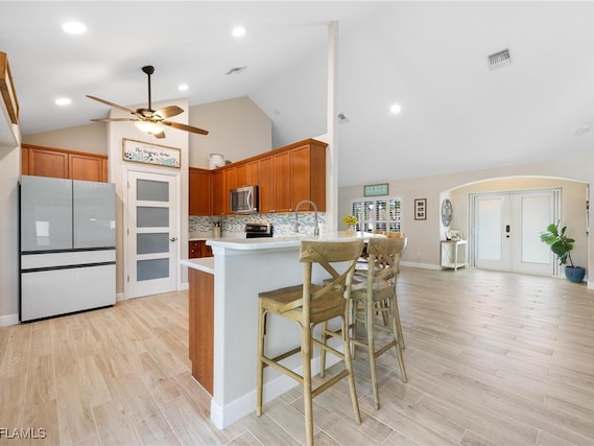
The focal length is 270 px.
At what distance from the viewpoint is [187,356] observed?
8.21ft

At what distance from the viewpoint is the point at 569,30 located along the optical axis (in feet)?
10.2

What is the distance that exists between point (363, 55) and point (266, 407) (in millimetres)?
4788

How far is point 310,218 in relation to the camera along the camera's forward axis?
4057mm

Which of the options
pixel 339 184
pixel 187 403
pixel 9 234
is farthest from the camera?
pixel 339 184

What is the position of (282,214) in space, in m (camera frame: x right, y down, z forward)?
(-0.23, -0.14, 4.58)

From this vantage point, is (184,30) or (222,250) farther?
(184,30)

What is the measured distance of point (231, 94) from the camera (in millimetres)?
5525

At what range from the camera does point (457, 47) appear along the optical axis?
3.69 m

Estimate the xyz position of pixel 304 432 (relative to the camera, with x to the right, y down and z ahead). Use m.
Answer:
(0.05, 1.19, 1.56)

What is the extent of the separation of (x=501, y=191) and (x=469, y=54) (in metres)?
4.00

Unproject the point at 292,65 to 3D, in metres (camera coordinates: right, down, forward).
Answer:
(-0.06, -2.67, 4.66)

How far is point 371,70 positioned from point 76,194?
4.73 m

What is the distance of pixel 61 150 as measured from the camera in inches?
161

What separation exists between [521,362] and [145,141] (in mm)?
5528

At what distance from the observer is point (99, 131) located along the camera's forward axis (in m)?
4.72

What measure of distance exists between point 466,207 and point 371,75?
175 inches

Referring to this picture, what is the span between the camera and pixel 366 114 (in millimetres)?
5505

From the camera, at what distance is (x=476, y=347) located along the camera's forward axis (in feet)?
8.33

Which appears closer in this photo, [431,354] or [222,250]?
[222,250]

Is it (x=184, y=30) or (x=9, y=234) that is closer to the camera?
(x=184, y=30)

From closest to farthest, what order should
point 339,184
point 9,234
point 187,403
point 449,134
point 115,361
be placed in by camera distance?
point 187,403 < point 115,361 < point 9,234 < point 449,134 < point 339,184

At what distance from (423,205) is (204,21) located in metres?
6.08
